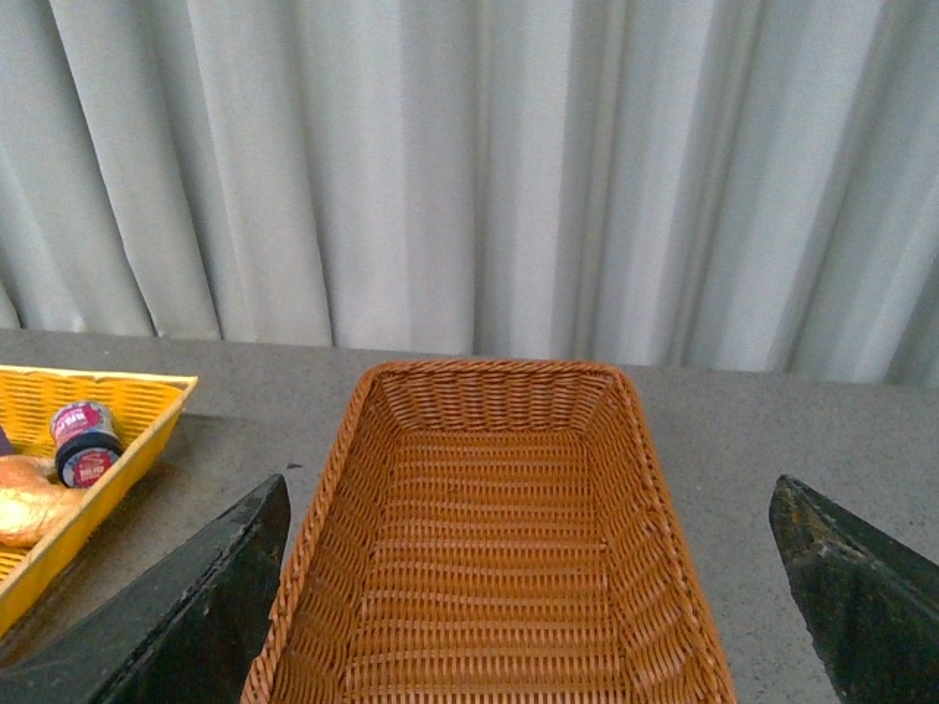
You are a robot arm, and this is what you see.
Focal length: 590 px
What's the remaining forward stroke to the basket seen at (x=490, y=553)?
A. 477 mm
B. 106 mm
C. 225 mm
C. 225 mm

